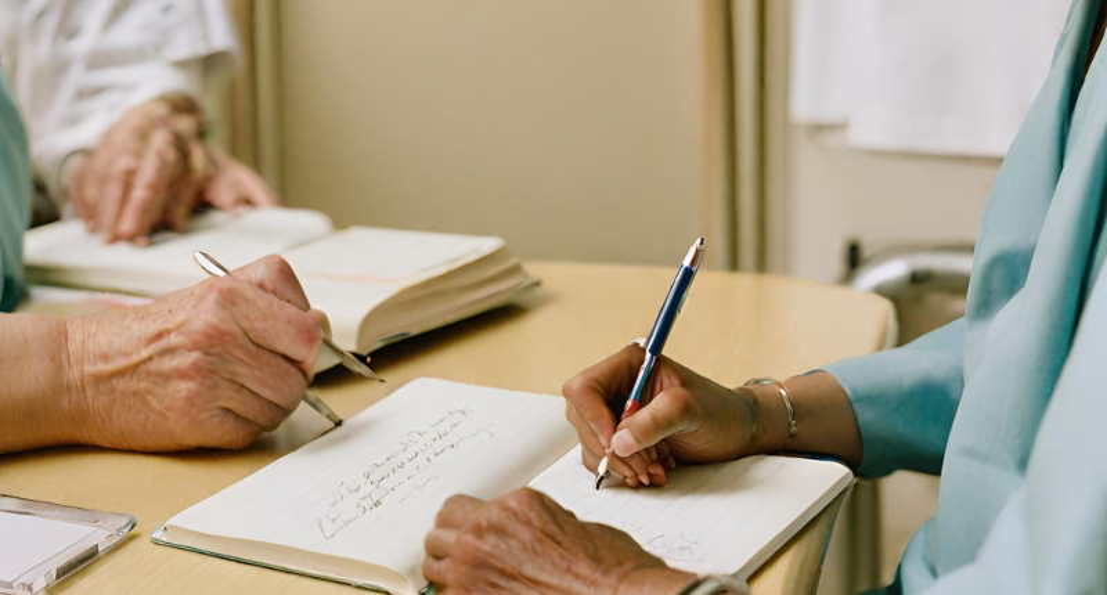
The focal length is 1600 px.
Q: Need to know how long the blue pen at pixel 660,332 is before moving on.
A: 14.6 cm
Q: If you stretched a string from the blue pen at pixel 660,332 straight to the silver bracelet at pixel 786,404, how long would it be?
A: 9.9 cm
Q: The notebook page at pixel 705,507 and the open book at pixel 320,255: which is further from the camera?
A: The open book
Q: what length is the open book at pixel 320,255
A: 37.6 cm
